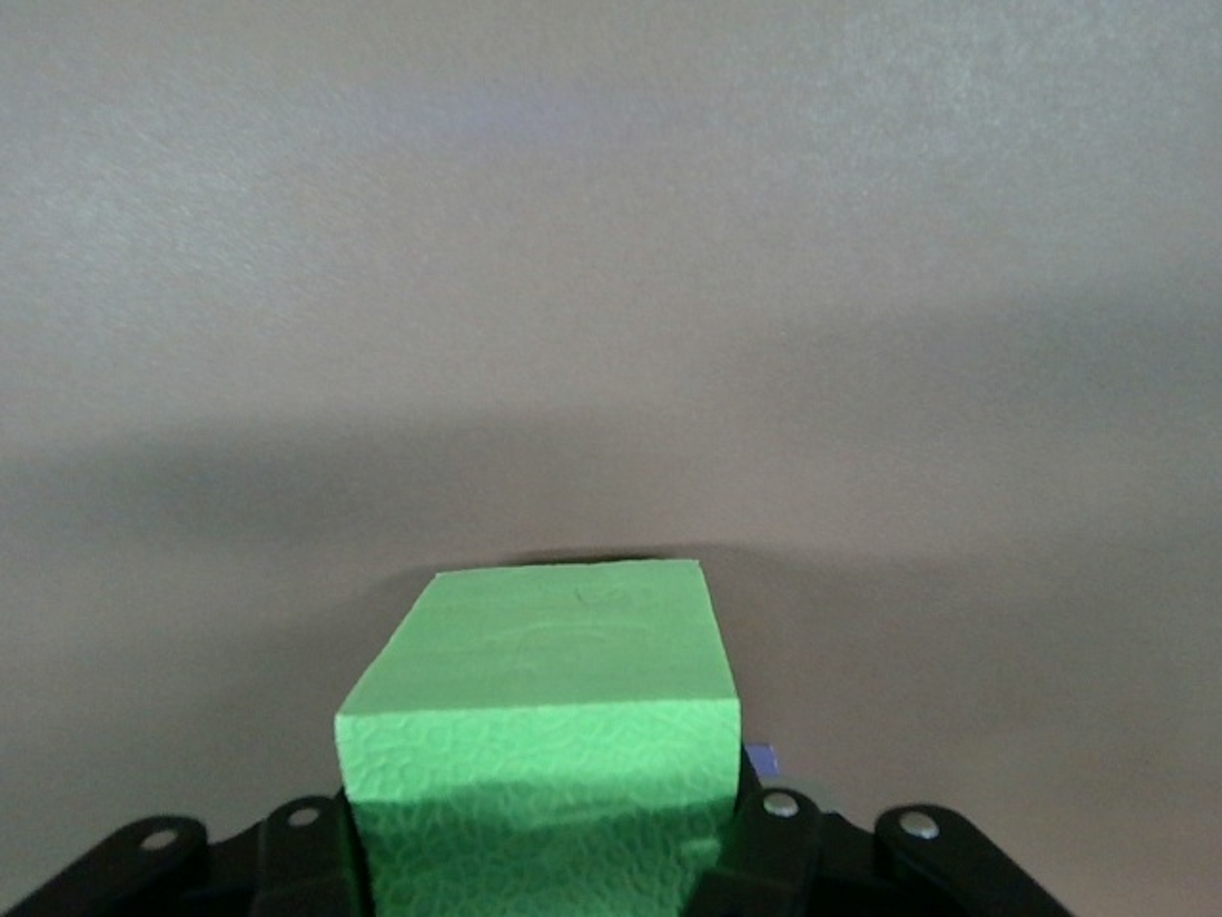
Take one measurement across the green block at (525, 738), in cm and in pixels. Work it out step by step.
True size ≈ 6.1 cm
Endpoints: (337, 738), (739, 738)
Size in the image = 739 - 337 = 402 px
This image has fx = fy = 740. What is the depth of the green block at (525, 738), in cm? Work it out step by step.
Distance from the camera = focal length × true size / size in the image = 740 × 6.1 / 402 = 11.2 cm
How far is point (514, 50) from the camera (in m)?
0.161
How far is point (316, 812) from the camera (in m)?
0.112
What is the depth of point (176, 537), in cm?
18.9
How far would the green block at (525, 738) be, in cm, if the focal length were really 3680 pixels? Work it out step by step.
Distance from the camera = focal length × true size / size in the image = 3680 × 6.1 / 402 = 55.8 cm
